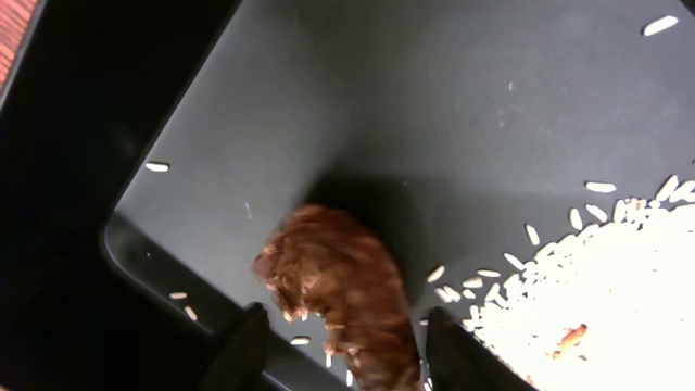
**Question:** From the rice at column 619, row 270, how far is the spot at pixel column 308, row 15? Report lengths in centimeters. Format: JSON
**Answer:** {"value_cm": 11.1}

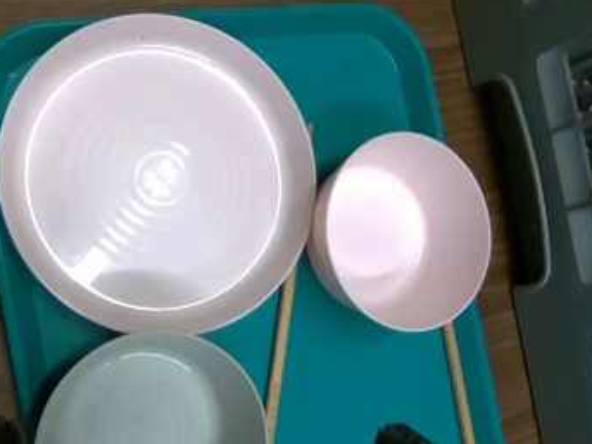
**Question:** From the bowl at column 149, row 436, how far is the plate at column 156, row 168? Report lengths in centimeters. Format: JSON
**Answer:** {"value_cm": 15.6}

